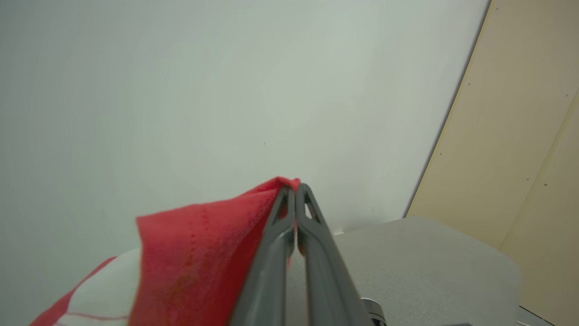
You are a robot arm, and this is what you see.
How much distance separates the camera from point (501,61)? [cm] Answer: 103.3 centimeters.
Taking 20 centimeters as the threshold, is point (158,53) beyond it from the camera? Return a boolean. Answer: True
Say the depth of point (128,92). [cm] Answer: 47.4 centimeters.
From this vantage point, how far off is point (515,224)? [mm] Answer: 1009 millimeters.
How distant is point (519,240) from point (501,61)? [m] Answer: 0.871 meters.
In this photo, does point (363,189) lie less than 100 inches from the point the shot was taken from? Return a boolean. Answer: True
